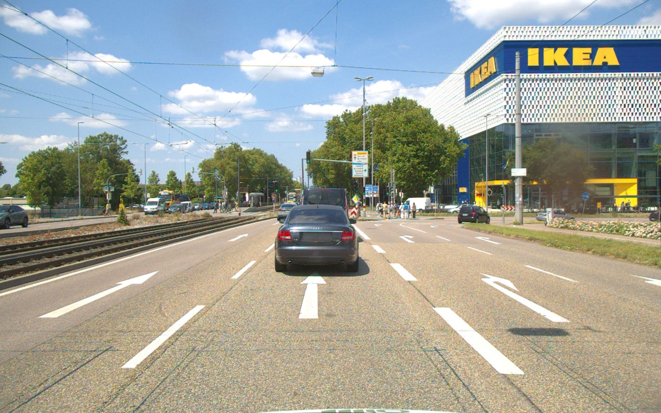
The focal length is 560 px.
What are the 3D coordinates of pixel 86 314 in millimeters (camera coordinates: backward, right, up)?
(-7664, -3443, -1460)

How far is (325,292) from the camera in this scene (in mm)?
9485

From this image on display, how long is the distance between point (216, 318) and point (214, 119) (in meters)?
33.3

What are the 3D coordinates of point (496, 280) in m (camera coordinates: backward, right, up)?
(-11.09, 3.20, -1.47)

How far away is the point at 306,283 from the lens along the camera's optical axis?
10560mm

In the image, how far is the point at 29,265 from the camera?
15.1 m

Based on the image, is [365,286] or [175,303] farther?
[365,286]

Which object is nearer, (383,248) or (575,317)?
(575,317)

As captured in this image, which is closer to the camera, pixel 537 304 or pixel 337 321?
pixel 337 321

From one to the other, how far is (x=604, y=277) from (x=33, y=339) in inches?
416

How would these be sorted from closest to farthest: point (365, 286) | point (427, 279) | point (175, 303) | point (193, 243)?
point (175, 303), point (365, 286), point (427, 279), point (193, 243)

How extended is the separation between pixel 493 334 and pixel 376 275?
520 cm

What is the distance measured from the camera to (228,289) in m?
9.80

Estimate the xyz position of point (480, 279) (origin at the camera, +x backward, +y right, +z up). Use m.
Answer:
(-11.24, 2.92, -1.48)

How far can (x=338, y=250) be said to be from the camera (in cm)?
1140

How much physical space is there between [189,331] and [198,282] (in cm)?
414

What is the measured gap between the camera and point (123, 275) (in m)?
11.4

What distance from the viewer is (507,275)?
12.0m

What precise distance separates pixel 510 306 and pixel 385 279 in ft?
10.8

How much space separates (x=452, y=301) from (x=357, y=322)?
2159 mm

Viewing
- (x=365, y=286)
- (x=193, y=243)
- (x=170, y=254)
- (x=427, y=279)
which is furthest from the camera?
(x=193, y=243)

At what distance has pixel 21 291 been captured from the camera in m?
9.38

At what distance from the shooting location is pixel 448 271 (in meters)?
12.5
